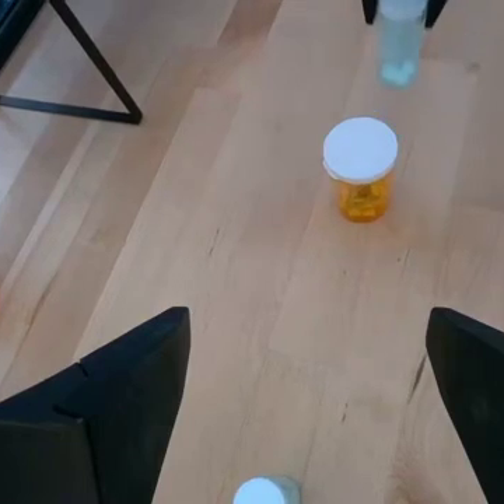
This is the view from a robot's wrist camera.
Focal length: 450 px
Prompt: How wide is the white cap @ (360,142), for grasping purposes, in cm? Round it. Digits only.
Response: 4

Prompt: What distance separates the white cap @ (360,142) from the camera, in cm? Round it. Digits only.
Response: 28

